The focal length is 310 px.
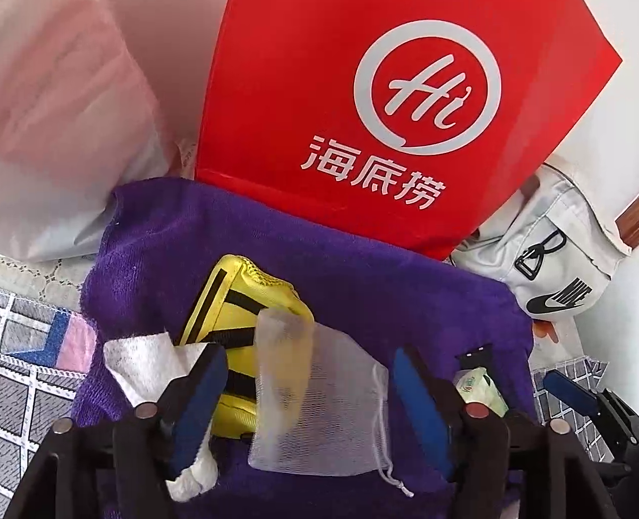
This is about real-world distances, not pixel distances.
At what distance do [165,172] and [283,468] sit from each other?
7.77 inches

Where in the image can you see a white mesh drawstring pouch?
[321, 403]

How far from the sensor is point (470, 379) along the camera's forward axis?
20.9cm

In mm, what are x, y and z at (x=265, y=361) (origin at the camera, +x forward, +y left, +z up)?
(142, 26, -49)

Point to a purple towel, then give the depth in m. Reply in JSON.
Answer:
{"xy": [391, 283], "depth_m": 0.249}

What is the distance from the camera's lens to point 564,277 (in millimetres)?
270

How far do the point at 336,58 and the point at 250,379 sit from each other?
0.551ft

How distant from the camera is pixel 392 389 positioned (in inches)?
8.13

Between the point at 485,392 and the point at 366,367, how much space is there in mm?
111

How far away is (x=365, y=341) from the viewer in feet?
0.722

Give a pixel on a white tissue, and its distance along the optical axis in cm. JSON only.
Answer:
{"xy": [141, 368], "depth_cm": 10.6}

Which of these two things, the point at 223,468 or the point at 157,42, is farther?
the point at 157,42

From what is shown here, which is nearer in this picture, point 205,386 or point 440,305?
point 205,386

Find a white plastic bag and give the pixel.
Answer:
[40,98]

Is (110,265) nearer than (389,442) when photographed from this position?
Yes

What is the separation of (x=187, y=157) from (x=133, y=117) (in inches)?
2.60

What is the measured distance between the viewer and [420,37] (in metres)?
0.116

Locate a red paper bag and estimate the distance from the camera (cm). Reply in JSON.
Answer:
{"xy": [391, 72], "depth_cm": 13.4}

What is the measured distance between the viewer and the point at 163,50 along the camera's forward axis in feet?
0.619

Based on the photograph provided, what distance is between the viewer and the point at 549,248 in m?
0.257

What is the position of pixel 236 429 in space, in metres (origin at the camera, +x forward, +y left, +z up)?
(0.132, 0.041, -0.084)

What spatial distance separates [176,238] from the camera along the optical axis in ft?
0.562
